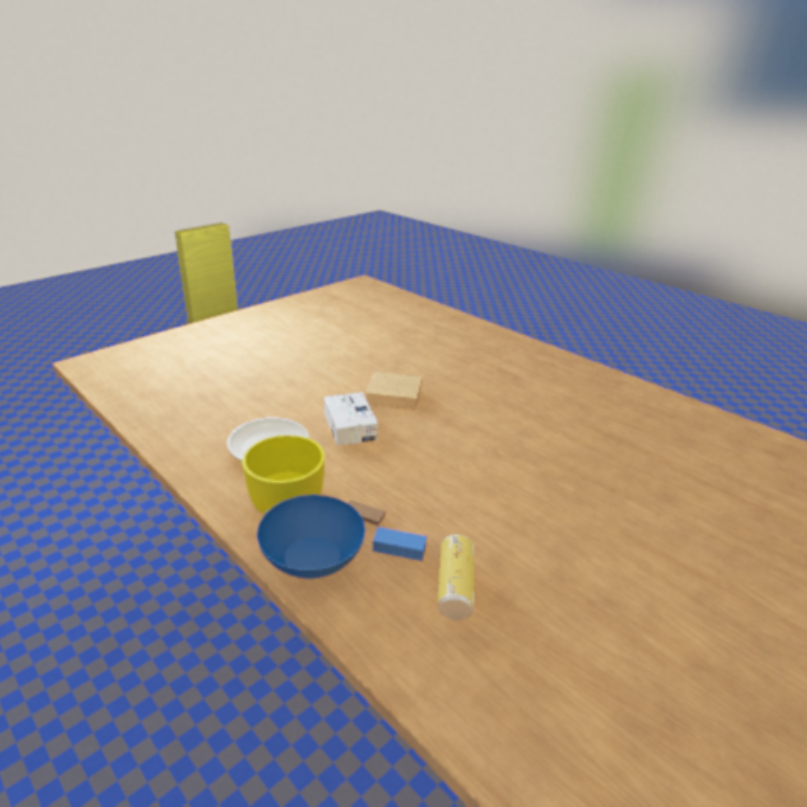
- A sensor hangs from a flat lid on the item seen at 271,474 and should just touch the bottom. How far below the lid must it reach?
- 8.2 cm
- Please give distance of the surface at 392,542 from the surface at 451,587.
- 14.7 cm
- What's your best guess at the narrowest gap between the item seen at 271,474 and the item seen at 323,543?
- 1.3 cm
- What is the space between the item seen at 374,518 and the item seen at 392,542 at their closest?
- 2.8 cm
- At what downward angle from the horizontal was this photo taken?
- 31°
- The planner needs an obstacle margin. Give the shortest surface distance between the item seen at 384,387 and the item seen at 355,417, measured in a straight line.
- 2.4 cm
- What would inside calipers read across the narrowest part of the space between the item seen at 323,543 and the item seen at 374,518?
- 4.8 cm
